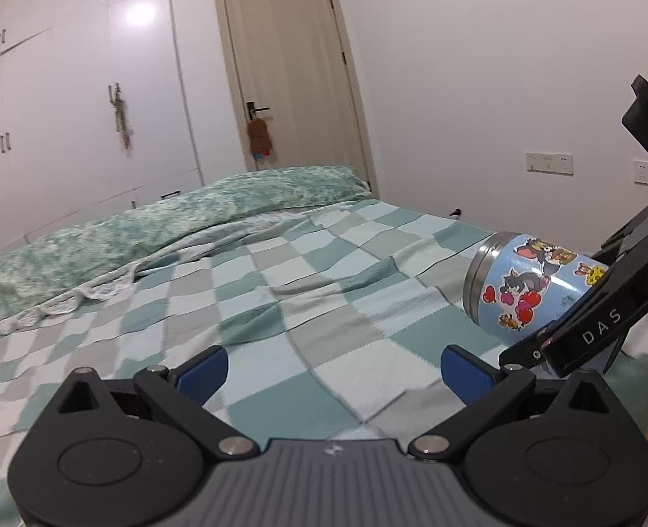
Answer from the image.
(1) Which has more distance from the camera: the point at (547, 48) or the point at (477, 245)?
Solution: The point at (547, 48) is the more distant one.
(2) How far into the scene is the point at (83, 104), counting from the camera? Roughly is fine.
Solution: The camera is 1.5 m from the point at (83, 104).
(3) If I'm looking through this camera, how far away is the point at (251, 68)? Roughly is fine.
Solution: It's about 1.9 m away.
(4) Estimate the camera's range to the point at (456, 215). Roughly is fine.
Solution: Depth: 1.9 m.
